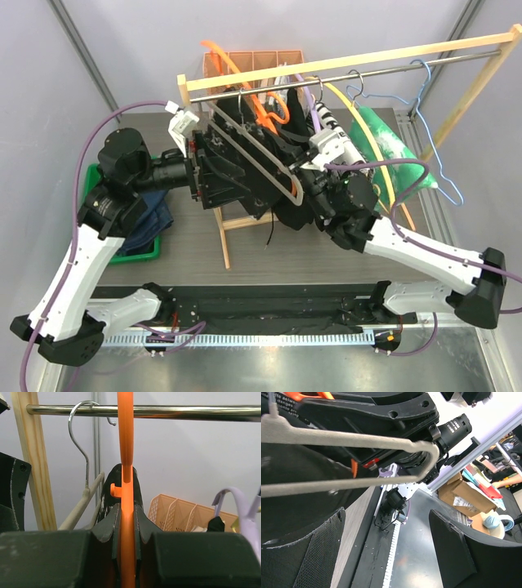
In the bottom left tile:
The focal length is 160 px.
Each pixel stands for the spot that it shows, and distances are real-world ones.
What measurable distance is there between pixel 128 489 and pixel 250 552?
0.325 ft

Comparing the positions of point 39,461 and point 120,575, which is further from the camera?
point 39,461

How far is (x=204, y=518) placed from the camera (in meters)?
0.621

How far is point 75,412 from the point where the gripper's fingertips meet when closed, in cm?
10.4

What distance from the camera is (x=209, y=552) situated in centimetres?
3.1

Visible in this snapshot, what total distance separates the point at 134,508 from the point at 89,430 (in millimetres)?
761

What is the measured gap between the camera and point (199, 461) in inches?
22.97

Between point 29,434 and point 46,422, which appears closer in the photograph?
point 29,434

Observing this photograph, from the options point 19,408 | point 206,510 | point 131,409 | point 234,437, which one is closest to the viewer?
point 131,409

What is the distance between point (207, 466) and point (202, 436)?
104 mm

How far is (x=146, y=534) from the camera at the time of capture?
7.8 centimetres

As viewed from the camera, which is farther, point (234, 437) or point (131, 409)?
point (234, 437)

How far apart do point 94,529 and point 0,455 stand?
0.165m

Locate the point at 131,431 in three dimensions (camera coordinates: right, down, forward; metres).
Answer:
(0.000, -0.034, 0.092)

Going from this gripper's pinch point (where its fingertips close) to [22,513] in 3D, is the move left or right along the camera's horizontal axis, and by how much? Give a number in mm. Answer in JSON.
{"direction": "left", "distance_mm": 116}

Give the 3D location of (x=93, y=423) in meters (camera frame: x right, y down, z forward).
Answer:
(-0.186, -0.328, 0.789)

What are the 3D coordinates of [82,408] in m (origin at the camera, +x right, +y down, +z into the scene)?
(-0.045, -0.076, 0.148)

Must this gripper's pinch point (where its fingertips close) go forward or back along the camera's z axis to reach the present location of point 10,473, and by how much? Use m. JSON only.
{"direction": "forward", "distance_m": 0.023}

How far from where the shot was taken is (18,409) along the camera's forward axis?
0.172 meters

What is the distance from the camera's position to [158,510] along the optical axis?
2.388 ft

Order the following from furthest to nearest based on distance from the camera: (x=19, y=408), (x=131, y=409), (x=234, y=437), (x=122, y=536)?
(x=234, y=437) > (x=19, y=408) > (x=122, y=536) > (x=131, y=409)

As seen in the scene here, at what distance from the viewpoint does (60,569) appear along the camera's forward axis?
0.029 meters

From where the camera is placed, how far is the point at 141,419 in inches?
25.78

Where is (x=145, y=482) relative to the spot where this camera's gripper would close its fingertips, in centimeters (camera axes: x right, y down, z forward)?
(7.0, -5.0, 59.8)

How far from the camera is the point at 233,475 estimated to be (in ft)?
1.758

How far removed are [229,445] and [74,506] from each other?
75.9cm

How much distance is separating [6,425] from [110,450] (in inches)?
16.63
